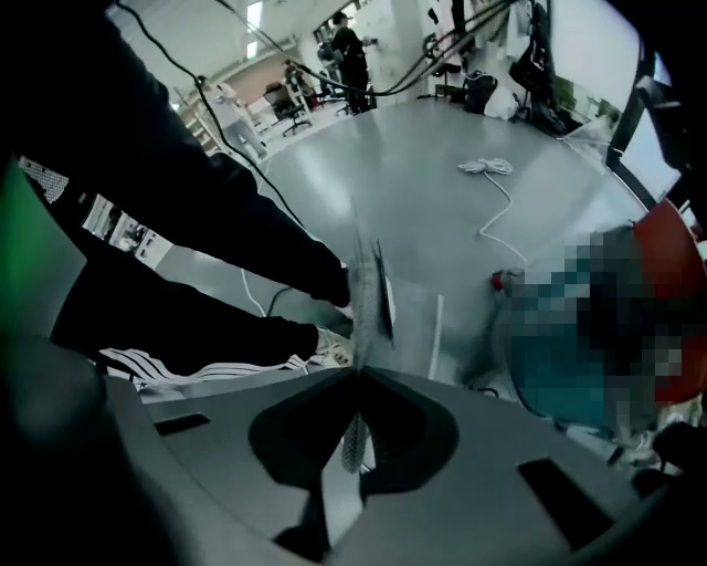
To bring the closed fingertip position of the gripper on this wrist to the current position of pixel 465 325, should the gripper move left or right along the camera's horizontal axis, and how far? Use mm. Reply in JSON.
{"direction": "right", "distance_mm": 285}

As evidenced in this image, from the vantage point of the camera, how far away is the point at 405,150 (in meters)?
0.779

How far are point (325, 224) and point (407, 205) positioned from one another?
32.6cm

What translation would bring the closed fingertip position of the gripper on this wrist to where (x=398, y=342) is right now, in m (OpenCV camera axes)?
(0.110, 0.091, 0.303)

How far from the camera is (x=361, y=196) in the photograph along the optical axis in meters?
0.666

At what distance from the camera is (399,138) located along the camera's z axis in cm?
86.8

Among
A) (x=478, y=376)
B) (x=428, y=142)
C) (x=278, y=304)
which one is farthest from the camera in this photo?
(x=428, y=142)

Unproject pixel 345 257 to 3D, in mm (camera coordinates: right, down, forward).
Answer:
(-41, -94, 549)

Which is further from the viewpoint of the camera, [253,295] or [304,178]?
[304,178]

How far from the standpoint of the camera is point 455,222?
513 millimetres

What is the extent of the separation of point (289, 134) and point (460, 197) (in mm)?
4069

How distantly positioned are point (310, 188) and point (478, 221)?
77.9cm

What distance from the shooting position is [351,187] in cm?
70.9

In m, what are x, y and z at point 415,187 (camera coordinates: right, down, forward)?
(0.244, -0.411, 0.625)

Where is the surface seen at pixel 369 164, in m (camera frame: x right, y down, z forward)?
(0.063, -0.642, 0.775)

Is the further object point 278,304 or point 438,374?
point 278,304

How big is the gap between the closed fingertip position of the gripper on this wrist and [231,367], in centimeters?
18.4

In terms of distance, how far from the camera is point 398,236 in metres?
0.538

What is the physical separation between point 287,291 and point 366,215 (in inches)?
15.72

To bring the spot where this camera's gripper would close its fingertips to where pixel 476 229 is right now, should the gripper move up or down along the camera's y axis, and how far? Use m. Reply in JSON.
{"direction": "up", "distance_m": 0.244}

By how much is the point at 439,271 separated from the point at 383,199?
0.373 m

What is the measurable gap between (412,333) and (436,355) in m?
0.082

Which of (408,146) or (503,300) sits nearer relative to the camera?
(503,300)

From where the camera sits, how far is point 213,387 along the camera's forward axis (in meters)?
0.464

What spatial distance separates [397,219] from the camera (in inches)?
22.44

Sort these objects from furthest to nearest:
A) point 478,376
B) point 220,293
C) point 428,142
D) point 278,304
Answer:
point 428,142
point 220,293
point 278,304
point 478,376

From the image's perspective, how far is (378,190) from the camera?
661 millimetres
